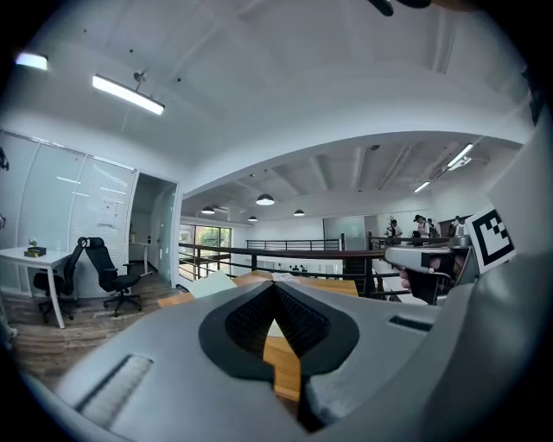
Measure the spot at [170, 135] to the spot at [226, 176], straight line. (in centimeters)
about 207.1 cm

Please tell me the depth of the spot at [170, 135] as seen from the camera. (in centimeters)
about 224.6 cm

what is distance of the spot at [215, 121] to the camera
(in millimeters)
about 2359 mm

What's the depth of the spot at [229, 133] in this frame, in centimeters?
about 221.2 cm

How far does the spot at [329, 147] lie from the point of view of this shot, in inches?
about 52.0 in

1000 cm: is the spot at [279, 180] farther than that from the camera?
no

